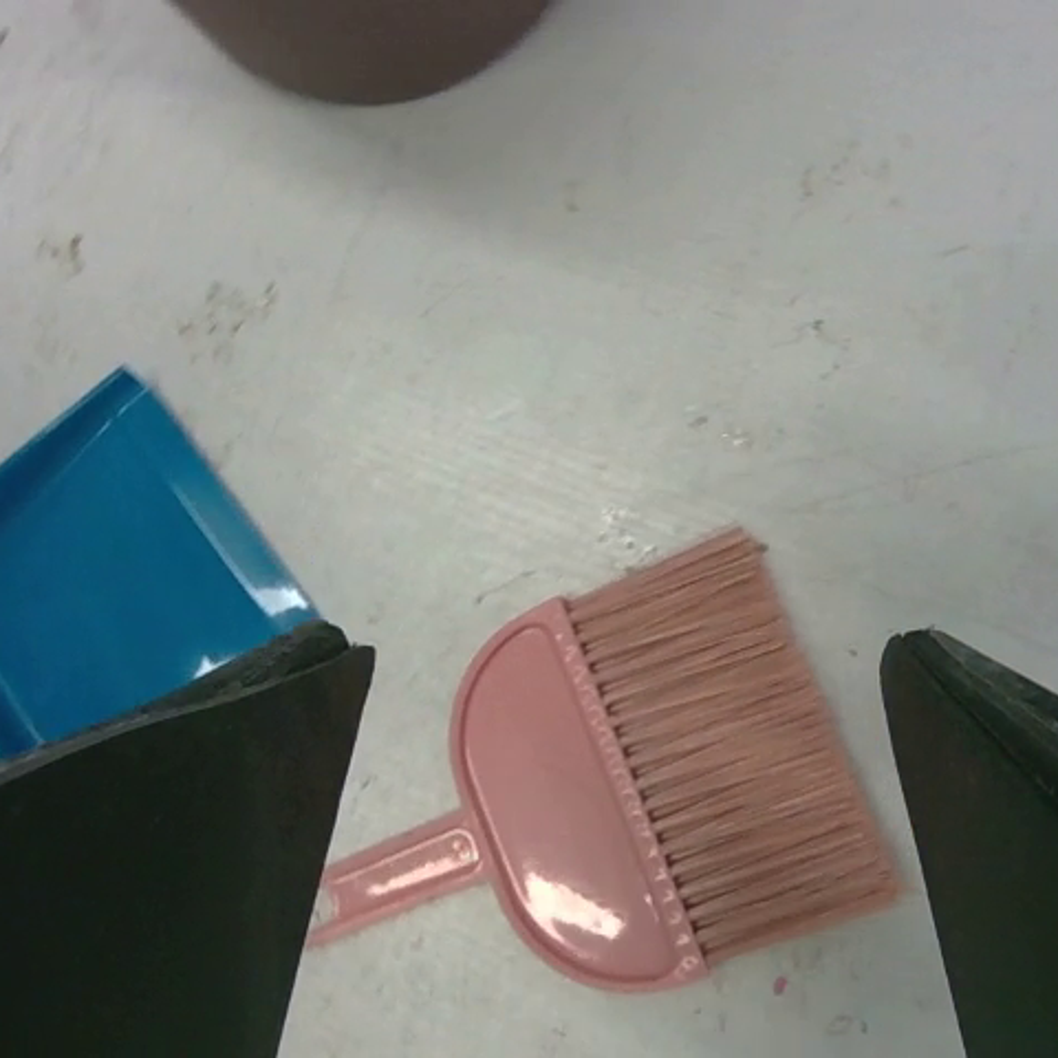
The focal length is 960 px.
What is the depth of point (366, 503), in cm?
31.9
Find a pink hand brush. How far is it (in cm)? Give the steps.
Pixel: (662, 825)
Edges: (496, 636), (634, 989)
Size in pixels = √((634 − 496)² + (989 − 636)²) = 379 px
True size ≈ 11.5 cm
Distance = focal length × true size / size in pixels = 960 × 11.5 / 379 = 29.1 cm
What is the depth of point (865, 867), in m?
0.283
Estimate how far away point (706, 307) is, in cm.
31.4
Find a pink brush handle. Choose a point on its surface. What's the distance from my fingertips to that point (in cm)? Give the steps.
Where the fingertips would meet: at (619, 645), depth ≈ 14.9 cm
Pink brush handle: at (422, 865), depth ≈ 30.1 cm
Forward = object depth − fingertip depth = 30.1 − 14.9 = 15.2 cm
Right of the fingertips ≈ -6.5 cm
Down from the fingertips ≈ 8.8 cm
Total distance = √(forward² + right² + down²) = √(15.2² + (-6.5)² + 8.8²) = 18.7 cm
